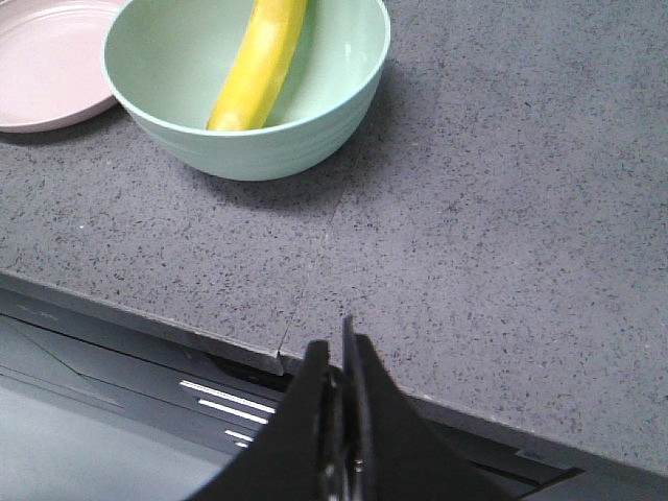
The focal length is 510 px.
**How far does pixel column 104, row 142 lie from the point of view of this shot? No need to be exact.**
0.43 m.

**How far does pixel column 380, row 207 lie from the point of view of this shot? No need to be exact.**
0.39 m.

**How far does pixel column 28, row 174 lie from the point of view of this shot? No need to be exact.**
0.41 m.

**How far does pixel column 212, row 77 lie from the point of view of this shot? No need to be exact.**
0.43 m.

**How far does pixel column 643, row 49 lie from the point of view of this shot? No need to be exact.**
0.47 m.

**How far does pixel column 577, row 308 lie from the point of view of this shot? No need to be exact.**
0.34 m.

